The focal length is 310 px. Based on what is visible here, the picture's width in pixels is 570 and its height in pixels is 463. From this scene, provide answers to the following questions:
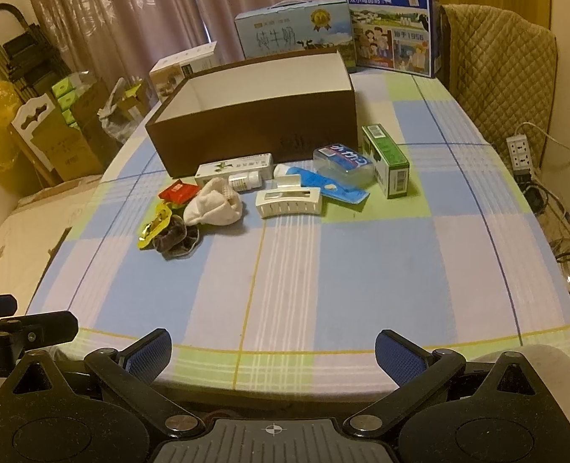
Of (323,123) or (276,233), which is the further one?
(323,123)

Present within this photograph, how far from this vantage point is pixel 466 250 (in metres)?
0.34

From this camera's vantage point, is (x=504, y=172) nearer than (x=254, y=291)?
No

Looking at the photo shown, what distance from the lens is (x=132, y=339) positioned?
1.107ft

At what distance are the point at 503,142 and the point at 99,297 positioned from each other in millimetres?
1141

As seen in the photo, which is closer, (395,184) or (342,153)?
(395,184)

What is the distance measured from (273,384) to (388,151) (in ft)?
1.05

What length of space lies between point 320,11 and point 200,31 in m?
1.12

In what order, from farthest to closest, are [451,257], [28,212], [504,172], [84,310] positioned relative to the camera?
1. [28,212]
2. [504,172]
3. [84,310]
4. [451,257]

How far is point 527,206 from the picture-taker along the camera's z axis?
14.17 inches

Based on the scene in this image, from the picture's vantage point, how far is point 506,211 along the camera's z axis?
0.36 m

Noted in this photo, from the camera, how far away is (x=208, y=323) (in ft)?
1.11

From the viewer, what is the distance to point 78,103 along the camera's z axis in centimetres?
110.4

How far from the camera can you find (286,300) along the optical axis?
340 mm

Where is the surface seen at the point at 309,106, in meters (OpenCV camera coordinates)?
(0.037, -0.185, 0.440)

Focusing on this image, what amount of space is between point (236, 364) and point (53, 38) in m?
2.35

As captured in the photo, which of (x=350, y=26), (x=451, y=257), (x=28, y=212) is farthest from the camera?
(x=28, y=212)

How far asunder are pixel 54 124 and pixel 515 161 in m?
1.76

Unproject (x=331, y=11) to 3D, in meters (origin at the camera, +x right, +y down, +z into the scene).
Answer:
(0.115, -0.528, 0.615)

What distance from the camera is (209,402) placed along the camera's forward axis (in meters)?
0.29

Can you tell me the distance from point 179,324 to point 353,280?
0.677 feet

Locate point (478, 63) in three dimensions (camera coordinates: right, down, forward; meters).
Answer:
(0.545, -0.483, 0.672)

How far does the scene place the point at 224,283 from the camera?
372 millimetres
